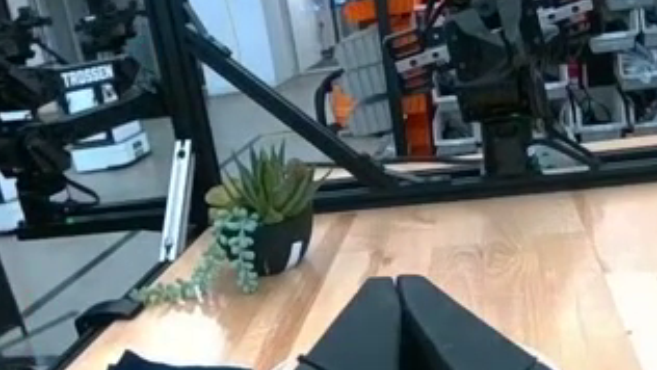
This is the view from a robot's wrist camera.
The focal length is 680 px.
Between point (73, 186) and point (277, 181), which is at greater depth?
point (73, 186)
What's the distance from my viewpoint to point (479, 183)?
73.1 cm
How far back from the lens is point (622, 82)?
206.2 cm
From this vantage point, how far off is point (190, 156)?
76.2 cm
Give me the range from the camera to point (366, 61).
252.1 cm
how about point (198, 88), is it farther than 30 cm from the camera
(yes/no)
yes
